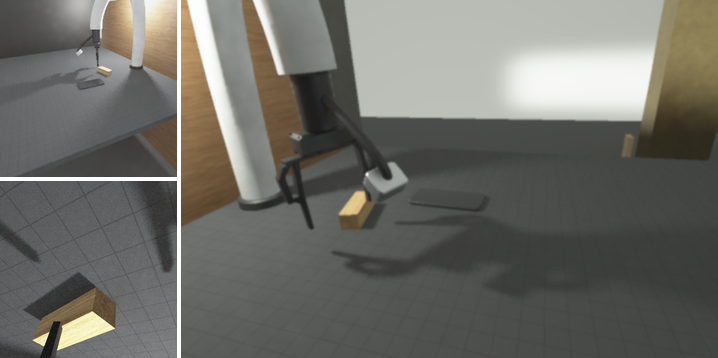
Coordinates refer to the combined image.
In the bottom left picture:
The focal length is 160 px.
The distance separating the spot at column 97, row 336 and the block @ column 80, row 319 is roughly nine centimetres.
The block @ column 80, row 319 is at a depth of fifteen centimetres.
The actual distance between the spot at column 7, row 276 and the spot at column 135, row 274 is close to thirteen centimetres.
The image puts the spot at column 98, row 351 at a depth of twenty-five centimetres.
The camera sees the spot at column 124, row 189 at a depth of ten centimetres.
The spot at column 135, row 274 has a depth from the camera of fourteen centimetres.
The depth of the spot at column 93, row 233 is thirteen centimetres.
